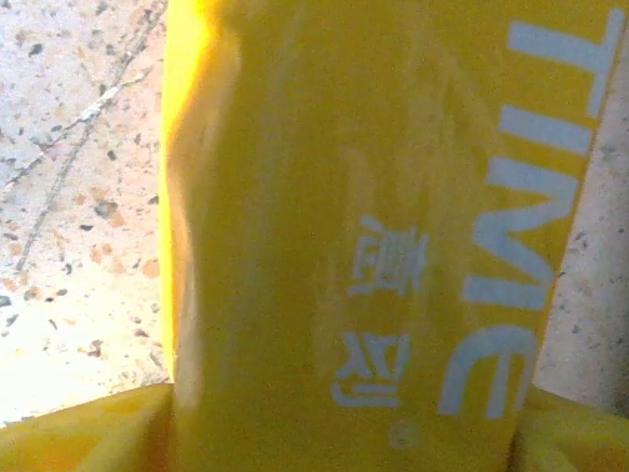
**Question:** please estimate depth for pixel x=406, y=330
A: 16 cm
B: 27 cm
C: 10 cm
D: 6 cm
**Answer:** D

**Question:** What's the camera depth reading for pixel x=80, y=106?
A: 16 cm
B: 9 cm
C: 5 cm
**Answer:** B

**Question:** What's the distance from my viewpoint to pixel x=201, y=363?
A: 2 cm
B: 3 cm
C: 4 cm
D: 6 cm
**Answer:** D

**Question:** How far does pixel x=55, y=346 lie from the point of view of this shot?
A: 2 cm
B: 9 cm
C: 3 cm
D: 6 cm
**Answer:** B

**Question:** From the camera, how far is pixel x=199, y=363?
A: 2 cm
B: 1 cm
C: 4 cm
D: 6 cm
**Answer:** D

